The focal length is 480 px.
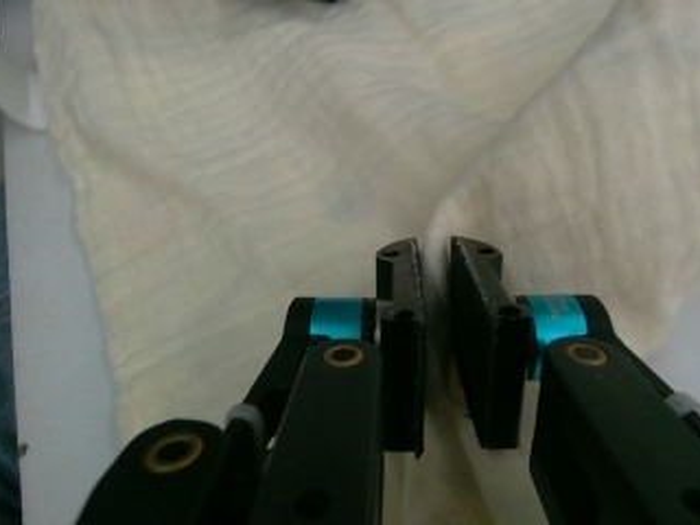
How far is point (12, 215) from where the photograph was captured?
164mm

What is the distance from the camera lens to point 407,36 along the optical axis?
169 millimetres

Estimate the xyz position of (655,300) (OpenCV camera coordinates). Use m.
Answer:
(0.066, 0.008, 0.098)

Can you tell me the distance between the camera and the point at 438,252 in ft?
0.356

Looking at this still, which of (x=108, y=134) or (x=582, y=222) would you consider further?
(x=108, y=134)

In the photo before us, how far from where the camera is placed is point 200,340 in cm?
13.1

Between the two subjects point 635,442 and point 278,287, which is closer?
point 635,442

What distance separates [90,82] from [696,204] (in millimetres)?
199

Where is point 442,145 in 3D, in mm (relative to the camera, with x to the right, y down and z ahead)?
(29, -36, 143)

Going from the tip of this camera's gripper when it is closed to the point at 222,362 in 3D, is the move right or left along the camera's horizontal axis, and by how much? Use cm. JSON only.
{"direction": "left", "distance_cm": 5.0}

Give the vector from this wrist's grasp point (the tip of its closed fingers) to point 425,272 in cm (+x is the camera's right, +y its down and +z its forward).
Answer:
(0.0, -0.4, -0.6)

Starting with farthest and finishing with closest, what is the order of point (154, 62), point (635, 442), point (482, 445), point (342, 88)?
point (154, 62) → point (342, 88) → point (482, 445) → point (635, 442)

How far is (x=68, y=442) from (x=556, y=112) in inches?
5.71

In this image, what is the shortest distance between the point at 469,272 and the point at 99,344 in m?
0.106

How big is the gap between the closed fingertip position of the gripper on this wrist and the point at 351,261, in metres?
0.025

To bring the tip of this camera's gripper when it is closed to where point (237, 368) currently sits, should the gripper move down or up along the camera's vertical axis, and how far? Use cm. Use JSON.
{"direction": "down", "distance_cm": 2.1}

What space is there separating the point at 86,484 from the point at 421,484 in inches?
3.32

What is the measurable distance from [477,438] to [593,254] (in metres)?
0.049

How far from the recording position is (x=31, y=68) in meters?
0.195

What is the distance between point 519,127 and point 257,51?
0.110m

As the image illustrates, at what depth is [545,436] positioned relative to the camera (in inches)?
2.68

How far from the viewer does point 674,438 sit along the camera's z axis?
51 mm

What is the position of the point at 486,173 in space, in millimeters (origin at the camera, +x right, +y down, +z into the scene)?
(33, -21, 112)

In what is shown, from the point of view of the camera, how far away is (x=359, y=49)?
16.9cm

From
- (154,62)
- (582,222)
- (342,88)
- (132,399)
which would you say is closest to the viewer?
(582,222)

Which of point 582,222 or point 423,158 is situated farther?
point 423,158

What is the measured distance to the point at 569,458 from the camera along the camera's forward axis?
62 millimetres
